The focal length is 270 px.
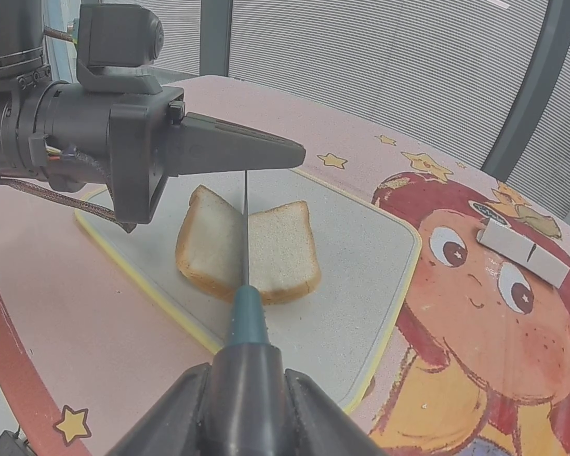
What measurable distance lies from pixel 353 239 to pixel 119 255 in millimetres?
179

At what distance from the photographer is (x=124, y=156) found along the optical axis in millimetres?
94

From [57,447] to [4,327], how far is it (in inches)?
3.26

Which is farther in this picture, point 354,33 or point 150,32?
point 354,33

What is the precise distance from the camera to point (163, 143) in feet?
0.42

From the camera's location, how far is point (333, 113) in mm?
484

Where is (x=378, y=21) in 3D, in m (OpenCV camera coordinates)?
(0.409, -0.845, 0.945)

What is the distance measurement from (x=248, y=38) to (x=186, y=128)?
1458 mm

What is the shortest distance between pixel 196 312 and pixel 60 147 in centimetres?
11.7

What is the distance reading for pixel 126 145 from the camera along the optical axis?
9.2cm

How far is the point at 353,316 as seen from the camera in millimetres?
167

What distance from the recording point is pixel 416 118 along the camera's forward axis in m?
1.08

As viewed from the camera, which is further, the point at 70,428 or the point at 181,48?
the point at 181,48

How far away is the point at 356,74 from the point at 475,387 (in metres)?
1.26

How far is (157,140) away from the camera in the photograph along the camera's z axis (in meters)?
0.11

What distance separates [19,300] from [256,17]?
59.95 inches

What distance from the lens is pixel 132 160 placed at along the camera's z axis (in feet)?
0.31

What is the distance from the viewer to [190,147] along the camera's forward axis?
0.14m

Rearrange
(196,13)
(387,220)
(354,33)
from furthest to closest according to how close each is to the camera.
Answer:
(196,13)
(354,33)
(387,220)

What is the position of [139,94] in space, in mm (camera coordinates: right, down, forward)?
(-70, -68, 115)

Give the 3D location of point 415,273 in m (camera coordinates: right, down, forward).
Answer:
(0.106, 0.036, 0.209)

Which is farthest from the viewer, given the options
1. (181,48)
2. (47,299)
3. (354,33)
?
(181,48)

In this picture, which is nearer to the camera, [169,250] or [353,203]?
[169,250]
